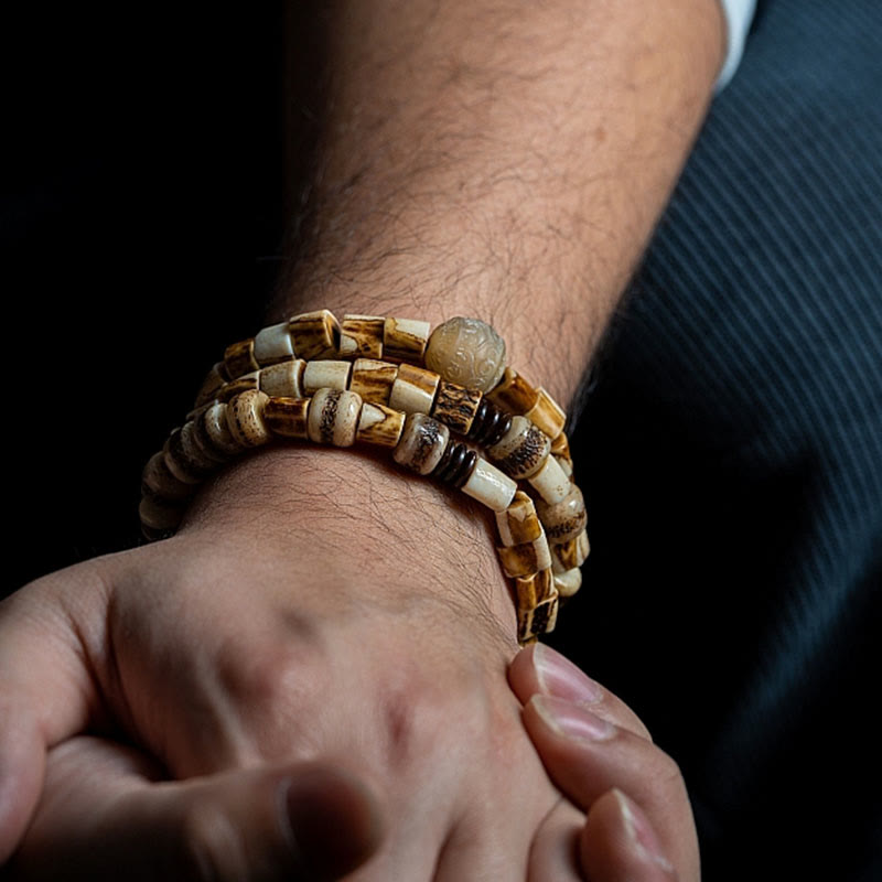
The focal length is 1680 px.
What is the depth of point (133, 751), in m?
0.259
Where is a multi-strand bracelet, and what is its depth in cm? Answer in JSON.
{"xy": [405, 422], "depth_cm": 29.5}
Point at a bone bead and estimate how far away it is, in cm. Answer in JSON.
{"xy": [466, 353], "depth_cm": 30.1}
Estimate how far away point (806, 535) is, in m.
0.359
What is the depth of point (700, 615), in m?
0.386
